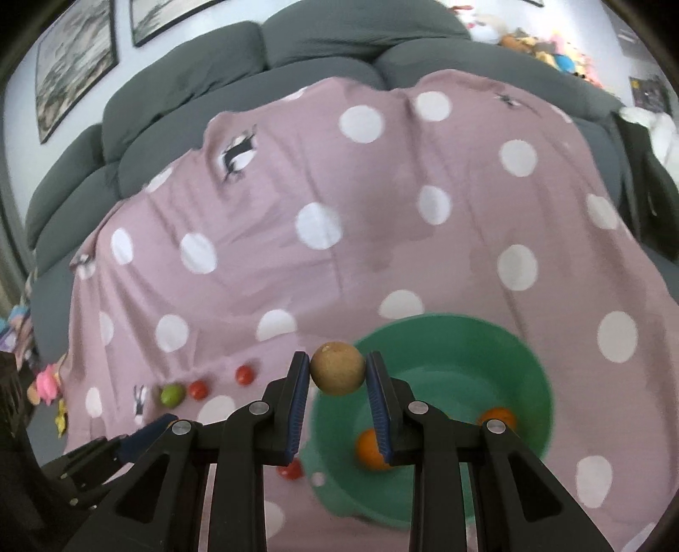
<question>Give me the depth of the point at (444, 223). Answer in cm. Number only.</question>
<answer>40.5</answer>
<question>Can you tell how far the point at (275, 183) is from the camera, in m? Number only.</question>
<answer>0.353</answer>
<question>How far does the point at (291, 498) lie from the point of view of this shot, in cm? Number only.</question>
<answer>19.7</answer>
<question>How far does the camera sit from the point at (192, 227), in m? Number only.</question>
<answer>0.363</answer>
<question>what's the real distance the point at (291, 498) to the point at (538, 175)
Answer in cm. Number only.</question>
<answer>54.4</answer>
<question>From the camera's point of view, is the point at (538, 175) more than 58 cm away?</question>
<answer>no</answer>
